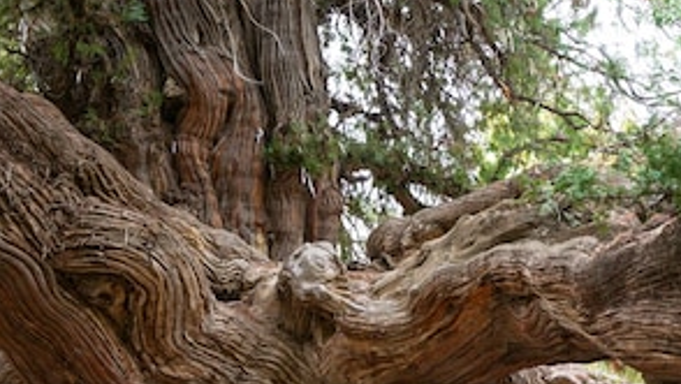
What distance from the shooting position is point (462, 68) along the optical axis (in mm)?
8141

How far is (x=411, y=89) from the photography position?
26.9 ft

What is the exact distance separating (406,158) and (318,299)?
250 cm

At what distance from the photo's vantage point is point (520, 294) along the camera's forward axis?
535 centimetres

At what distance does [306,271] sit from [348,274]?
0.47 m

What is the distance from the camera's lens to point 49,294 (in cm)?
573

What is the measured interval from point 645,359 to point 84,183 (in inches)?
128

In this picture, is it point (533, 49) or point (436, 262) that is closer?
point (436, 262)

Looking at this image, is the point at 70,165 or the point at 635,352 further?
the point at 70,165

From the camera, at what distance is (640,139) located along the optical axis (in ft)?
15.4

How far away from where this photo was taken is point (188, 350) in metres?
6.13

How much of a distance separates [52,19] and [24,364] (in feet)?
8.20

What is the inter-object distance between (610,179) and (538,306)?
29.1 inches

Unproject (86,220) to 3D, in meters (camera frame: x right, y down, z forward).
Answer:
(-1.42, 0.16, 5.84)

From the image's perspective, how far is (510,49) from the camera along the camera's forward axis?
7.67 metres

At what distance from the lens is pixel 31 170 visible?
5765 mm

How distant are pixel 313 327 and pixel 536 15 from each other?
2828 mm

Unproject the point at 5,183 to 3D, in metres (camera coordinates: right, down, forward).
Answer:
(-1.77, -0.04, 5.51)

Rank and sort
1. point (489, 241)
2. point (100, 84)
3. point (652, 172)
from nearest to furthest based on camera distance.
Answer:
point (652, 172) < point (489, 241) < point (100, 84)

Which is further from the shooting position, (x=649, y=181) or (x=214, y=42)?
(x=214, y=42)

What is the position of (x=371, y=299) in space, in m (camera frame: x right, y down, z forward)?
(0.19, 0.64, 6.17)

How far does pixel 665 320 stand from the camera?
182 inches

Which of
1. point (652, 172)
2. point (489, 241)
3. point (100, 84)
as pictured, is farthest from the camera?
point (100, 84)
